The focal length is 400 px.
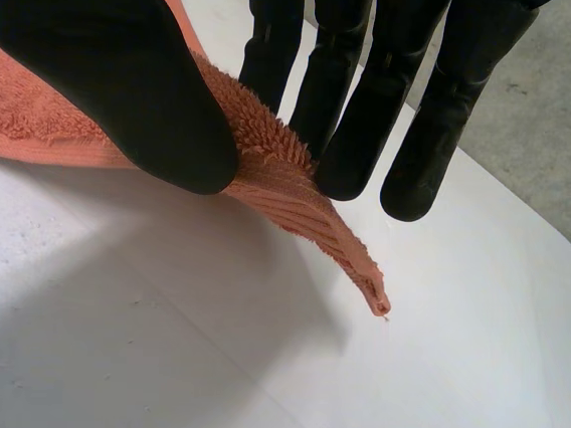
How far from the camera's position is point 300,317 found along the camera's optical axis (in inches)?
7.35

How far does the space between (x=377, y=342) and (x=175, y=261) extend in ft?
0.363

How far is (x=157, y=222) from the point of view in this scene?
177mm

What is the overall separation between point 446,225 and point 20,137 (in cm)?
32.3

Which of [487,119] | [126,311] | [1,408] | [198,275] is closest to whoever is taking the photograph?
[1,408]

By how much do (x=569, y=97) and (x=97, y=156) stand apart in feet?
1.953

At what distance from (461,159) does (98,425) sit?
554 mm

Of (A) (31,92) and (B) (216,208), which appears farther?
(B) (216,208)

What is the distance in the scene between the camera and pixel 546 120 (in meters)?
0.538

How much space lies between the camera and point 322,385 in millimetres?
168

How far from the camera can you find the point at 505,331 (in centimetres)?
28.6

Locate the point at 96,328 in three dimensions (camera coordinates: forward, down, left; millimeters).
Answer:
(133, 38, 64)

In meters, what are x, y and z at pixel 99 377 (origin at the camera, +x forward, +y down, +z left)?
(0.124, 0.051, 0.058)

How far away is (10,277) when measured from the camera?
128mm

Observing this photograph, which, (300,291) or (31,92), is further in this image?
(300,291)

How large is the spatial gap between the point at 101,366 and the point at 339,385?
9.8cm

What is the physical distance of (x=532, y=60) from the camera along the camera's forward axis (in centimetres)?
51.8

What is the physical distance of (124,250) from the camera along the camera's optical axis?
0.159 meters

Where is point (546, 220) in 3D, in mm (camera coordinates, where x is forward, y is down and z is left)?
(589, 10, -390)

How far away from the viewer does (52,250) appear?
0.142m

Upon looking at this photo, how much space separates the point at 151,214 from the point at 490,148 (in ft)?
1.812

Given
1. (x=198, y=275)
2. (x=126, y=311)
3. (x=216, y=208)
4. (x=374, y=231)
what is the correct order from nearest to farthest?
1. (x=126, y=311)
2. (x=198, y=275)
3. (x=216, y=208)
4. (x=374, y=231)

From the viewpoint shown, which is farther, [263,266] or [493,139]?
[493,139]
